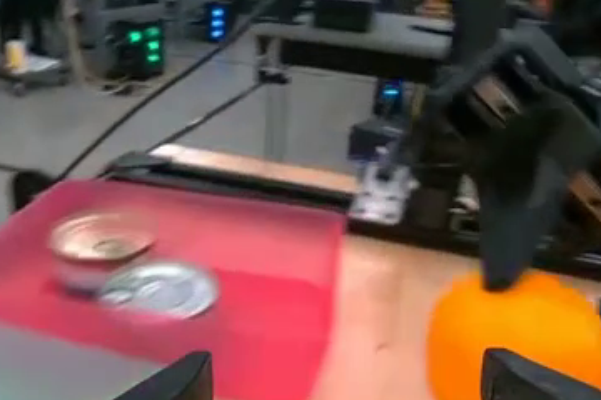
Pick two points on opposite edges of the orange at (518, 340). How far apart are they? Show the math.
Actual span ≈ 6.7 cm
Edge pixels: (429, 382), (594, 306)
Apparent span = sqrt((594 - 429)^2 + (382 - 306)^2) = 182 px
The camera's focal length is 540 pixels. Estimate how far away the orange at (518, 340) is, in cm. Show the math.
Distance = focal length * actual span / apparent span = 540 * 6.7 / 182 = 19.9 cm
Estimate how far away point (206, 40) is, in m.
5.197
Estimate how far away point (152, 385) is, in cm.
8.8
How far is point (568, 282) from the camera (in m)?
0.541
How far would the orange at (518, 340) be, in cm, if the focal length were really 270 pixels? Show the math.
Distance = focal length * actual span / apparent span = 270 * 6.7 / 182 = 9.9 cm
